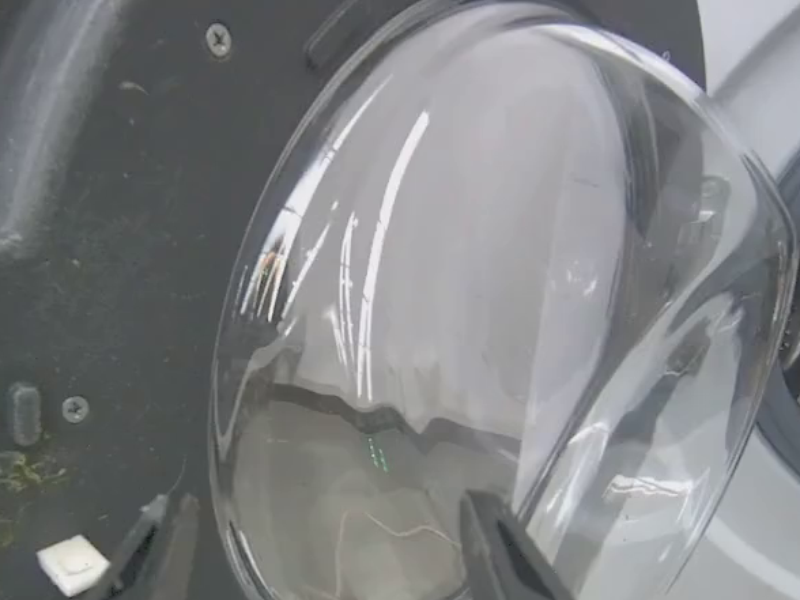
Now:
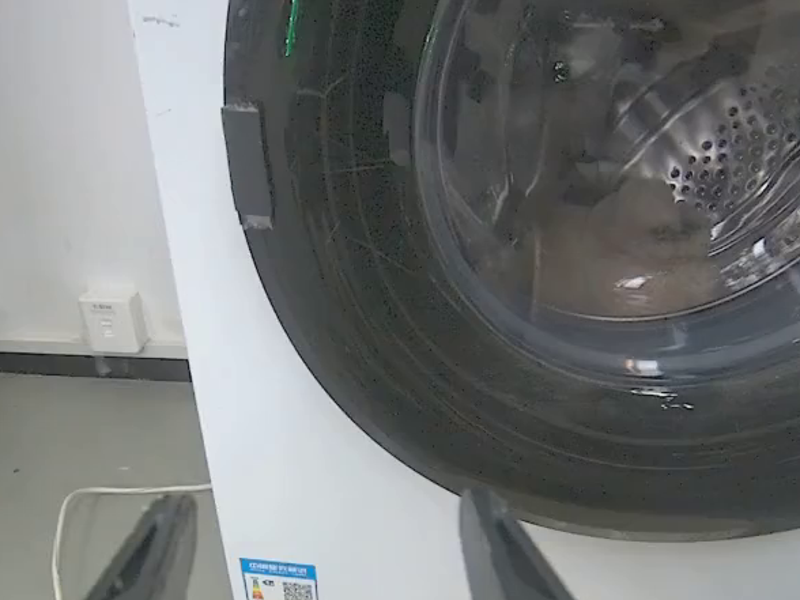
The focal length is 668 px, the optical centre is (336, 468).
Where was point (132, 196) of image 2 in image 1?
hidden
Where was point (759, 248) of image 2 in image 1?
out of view
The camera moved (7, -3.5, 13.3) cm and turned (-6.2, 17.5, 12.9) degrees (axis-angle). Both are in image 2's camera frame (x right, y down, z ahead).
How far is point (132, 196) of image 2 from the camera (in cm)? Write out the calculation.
Match in image 1: hidden, so can't triangulate
Estimated depth ≈ 100.6 cm
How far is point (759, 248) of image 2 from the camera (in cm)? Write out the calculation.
Match in image 1: out of view, so can't triangulate
Estimated depth ≈ 39.5 cm
